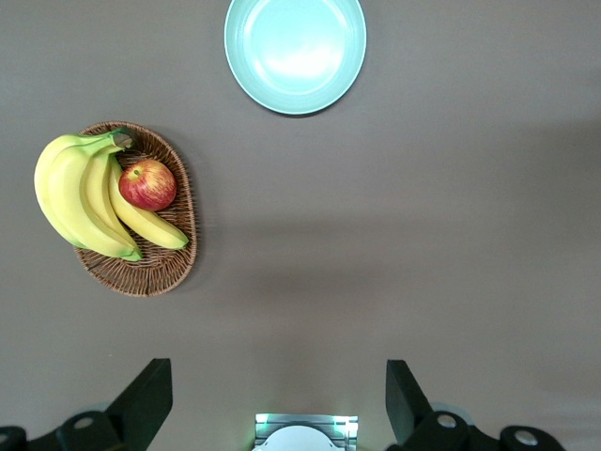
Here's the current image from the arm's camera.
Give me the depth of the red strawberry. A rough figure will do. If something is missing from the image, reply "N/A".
N/A
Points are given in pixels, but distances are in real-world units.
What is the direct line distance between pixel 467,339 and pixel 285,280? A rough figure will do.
Approximately 34cm.
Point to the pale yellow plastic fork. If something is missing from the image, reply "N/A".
N/A
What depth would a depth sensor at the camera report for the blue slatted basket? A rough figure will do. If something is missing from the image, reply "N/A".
N/A
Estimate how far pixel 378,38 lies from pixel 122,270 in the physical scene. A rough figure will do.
Roughly 54cm in a straight line.
